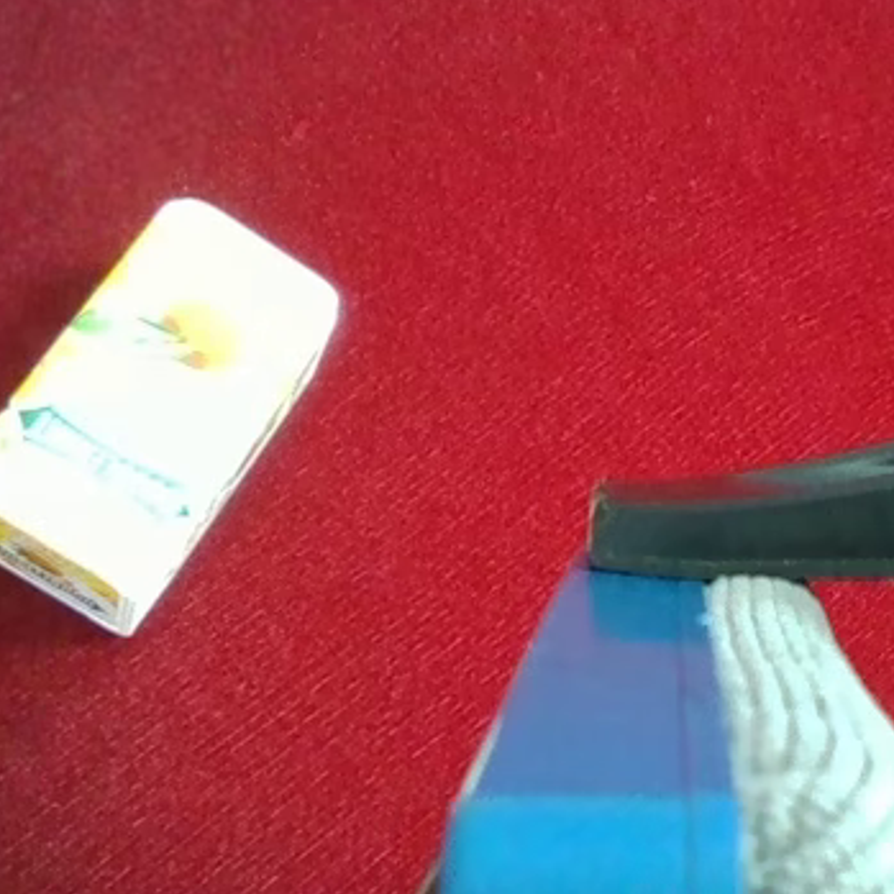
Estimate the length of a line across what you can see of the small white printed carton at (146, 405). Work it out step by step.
True size ~ 8.6 cm
Edge pixels: (25, 580), (263, 237)
Apparent size = sqrt((263 - 25)**2 + (580 - 237)**2) = 417 px
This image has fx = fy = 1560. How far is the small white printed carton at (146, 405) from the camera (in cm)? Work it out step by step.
Distance = focal length * true size / apparent size = 1560 * 8.6 / 417 = 32.2 cm
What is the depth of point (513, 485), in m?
0.379
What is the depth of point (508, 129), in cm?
40.3
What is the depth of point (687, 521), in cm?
14.4
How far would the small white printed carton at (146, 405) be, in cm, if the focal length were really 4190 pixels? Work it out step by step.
Distance = focal length * true size / apparent size = 4190 * 8.6 / 417 = 86.4 cm
